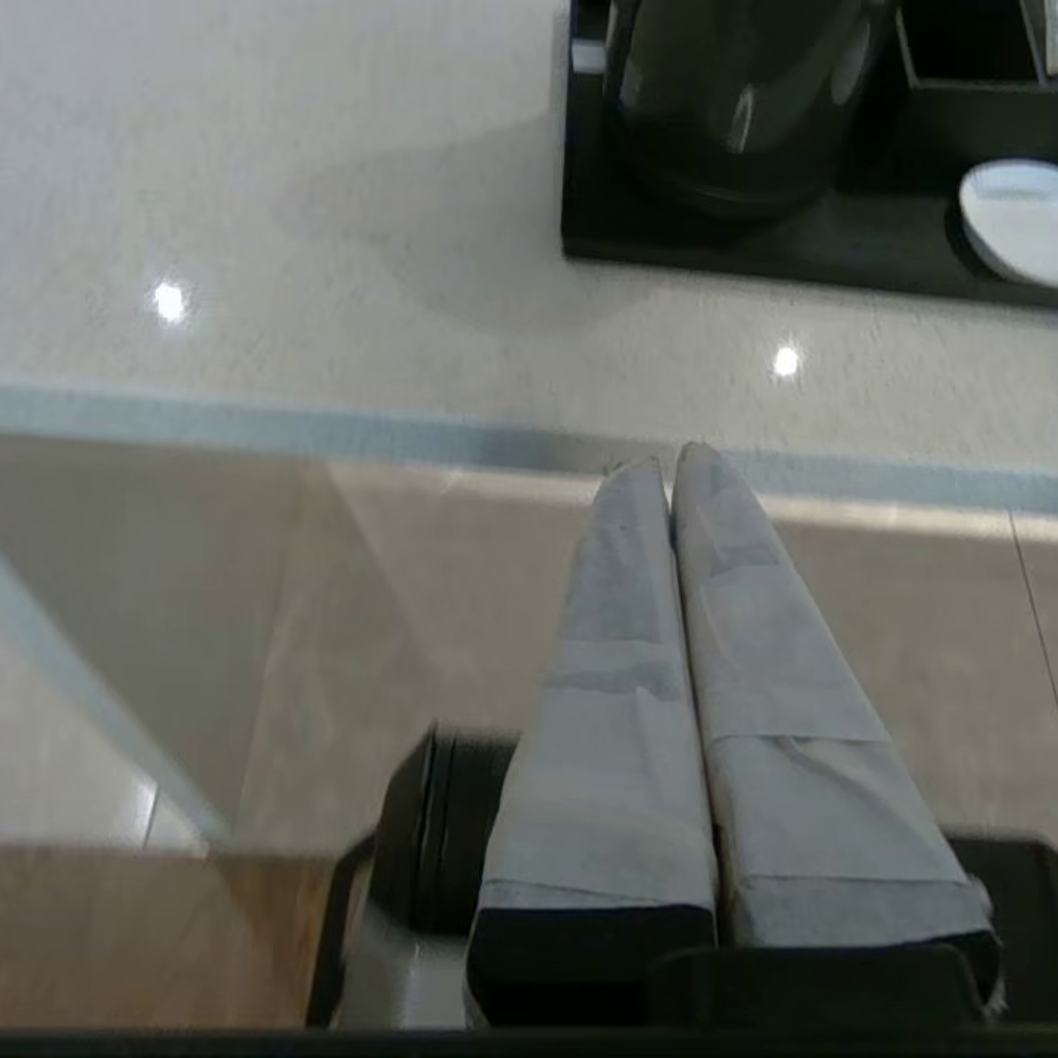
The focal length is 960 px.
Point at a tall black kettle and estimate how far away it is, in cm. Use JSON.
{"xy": [732, 71], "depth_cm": 44.2}
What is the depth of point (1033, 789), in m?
1.29
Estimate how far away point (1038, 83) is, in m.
0.53
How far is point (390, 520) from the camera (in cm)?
142.9
